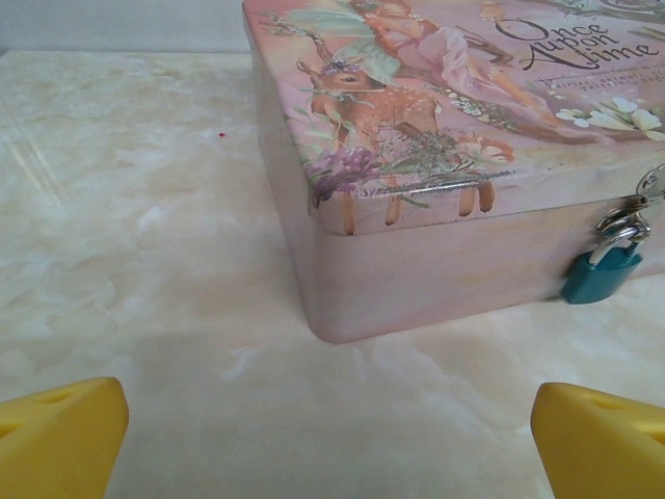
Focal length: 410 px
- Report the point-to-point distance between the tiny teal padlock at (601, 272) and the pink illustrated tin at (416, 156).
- 10.2 cm
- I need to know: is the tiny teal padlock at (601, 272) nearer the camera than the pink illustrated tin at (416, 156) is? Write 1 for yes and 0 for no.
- 0
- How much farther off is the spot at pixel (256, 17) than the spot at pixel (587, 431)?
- 12.4 cm
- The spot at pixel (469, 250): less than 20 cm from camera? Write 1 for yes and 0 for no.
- 1
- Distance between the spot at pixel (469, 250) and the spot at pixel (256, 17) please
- 15.4 cm
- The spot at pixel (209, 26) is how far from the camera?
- 39.2 cm
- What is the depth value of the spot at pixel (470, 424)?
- 15.5 cm
